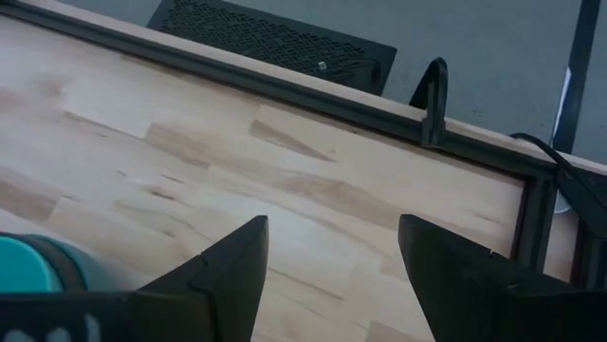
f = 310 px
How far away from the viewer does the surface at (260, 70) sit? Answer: 36.7 centimetres
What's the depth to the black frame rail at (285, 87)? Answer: 35.3 centimetres
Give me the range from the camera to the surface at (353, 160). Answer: 33.7 centimetres
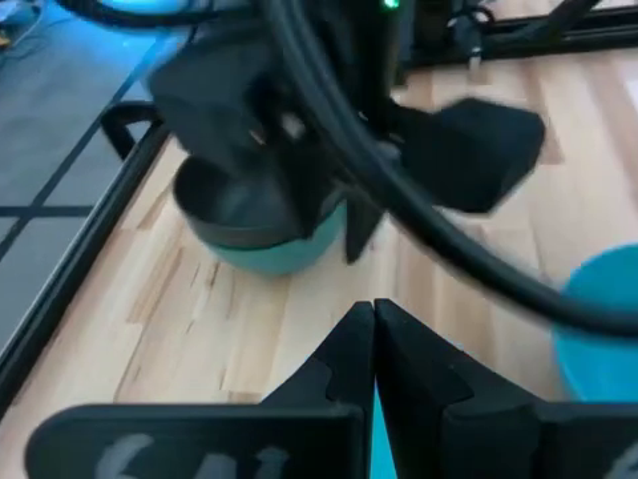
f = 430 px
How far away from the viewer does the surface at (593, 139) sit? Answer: 45.3 centimetres
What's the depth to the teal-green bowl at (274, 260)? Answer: 35.3 centimetres
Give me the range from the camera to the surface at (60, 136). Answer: 245.4 centimetres
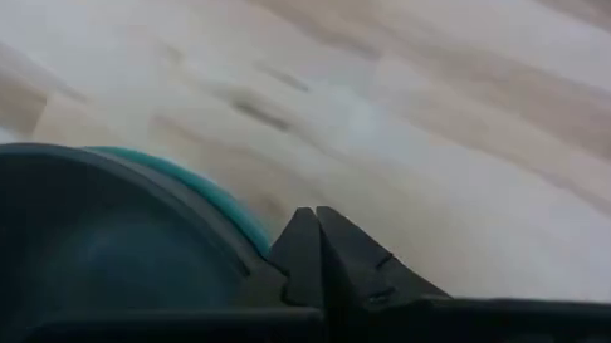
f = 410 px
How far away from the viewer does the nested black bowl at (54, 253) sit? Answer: 15.7 centimetres
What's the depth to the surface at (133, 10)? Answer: 20.2 centimetres
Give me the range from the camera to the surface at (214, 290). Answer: 15.4 centimetres
